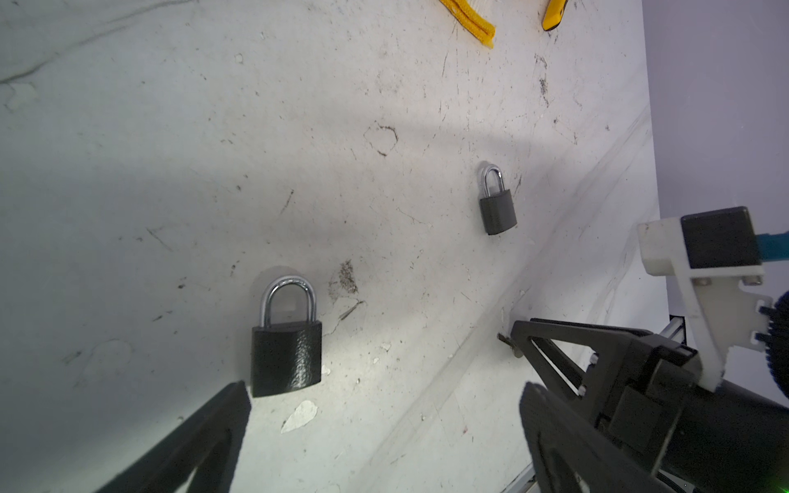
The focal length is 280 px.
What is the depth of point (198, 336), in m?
0.122
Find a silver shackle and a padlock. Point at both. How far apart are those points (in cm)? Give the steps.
Silver shackle: pixel (289, 279), depth ≈ 13.8 cm
Padlock: pixel (286, 344), depth ≈ 12.9 cm
Gap in the image plane ≈ 2.7 cm
Depth gap = 13.8 − 12.9 = 0.9 cm
Straight-line distance = √(gap in the image plane² + depth gap²) = √(2.7² + 0.9²) = 2.8 cm
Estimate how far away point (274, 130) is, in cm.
14.2
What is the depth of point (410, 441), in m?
0.179
